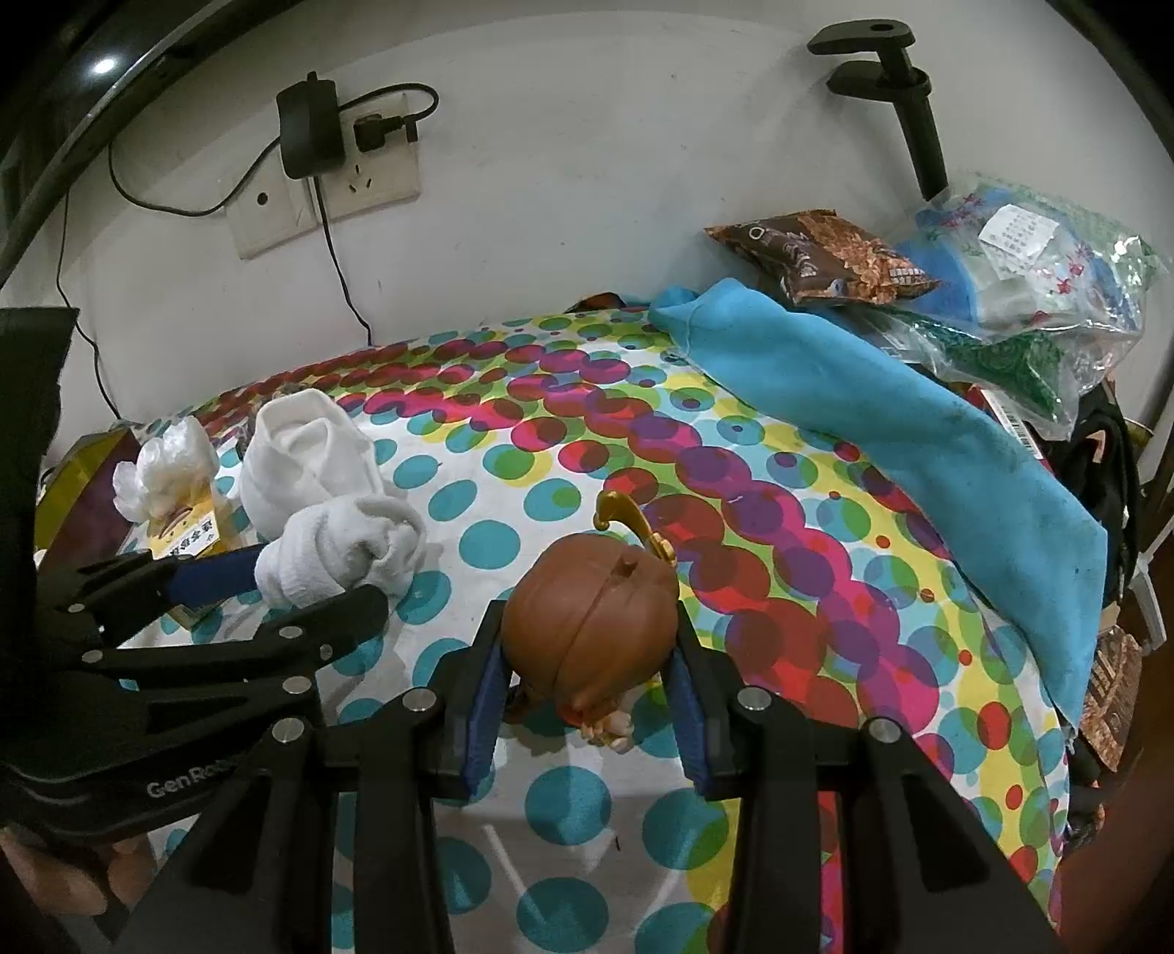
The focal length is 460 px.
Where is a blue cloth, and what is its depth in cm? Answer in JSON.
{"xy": [939, 439], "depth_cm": 13.9}
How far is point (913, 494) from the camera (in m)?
0.161
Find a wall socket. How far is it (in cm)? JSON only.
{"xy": [275, 207], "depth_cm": 21.9}
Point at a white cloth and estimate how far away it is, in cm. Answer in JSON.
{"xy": [307, 455], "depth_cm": 14.7}
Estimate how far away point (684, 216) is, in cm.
26.7
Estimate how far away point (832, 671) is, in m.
0.121
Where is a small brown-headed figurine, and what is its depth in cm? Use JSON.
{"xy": [588, 624], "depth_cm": 8.3}
